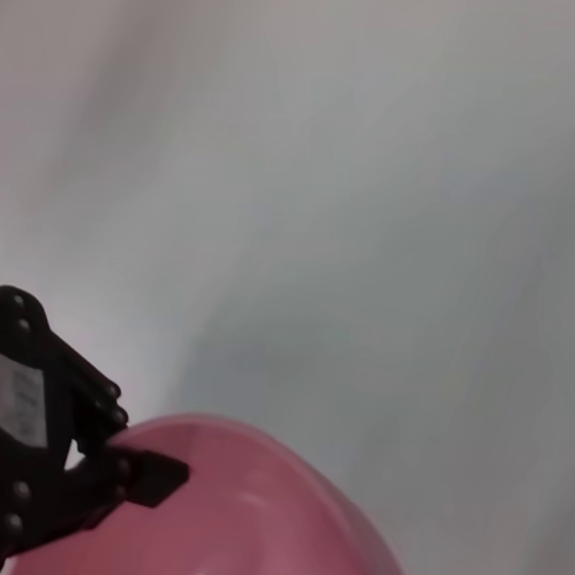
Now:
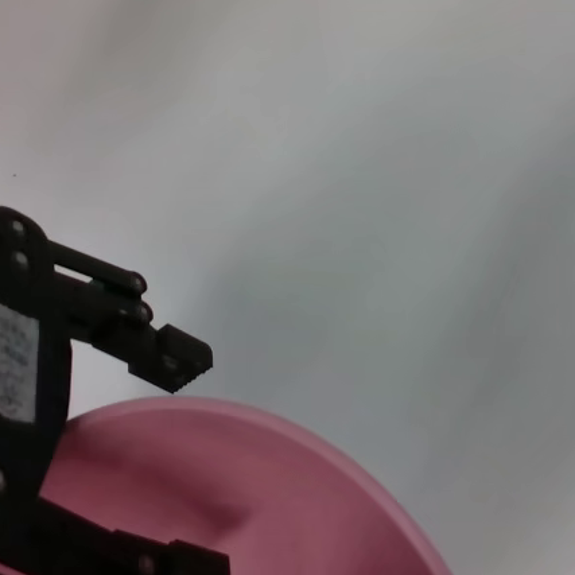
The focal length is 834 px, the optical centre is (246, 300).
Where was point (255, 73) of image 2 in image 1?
[233, 136]
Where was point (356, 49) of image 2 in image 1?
[318, 108]
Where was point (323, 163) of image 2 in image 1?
[298, 210]
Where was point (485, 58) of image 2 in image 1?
[430, 108]
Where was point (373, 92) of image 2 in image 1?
[336, 145]
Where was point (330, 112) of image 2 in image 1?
[300, 165]
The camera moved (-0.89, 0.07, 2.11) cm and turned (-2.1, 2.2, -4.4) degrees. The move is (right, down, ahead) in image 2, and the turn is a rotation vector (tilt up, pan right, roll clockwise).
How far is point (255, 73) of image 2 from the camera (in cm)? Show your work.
Same point in image 1: (233, 136)
Lens distortion: small
Without the rotation = (233, 136) rotated by (2.1, -2.2, 4.4) degrees = (215, 102)
Parallax in x = 215 - 255 = -40 px
Pixels from centre = 215 - 246 = -31 px
Depth = (focal length * move right - pixels from centre * move ahead) / parallax = (834 * (-0.89) - (-31) * 2.11) / (-40) = (-742.26 - (-65.41)) / (-40) = -676.85 / (-40) = 16.9 cm
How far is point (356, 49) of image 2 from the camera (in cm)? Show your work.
Same point in image 1: (318, 108)
Lens distortion: small
Without the rotation = (318, 108) rotated by (2.1, -2.2, 4.4) degrees = (302, 81)
Parallax in x = 302 - 356 = -54 px
Pixels from centre = 302 - 246 = 56 px
Depth = (focal length * move right - pixels from centre * move ahead) / parallax = (834 * (-0.89) - 56 * 2.11) / (-54) = (-742.26 - 118.16) / (-54) = -860.42 / (-54) = 15.9 cm
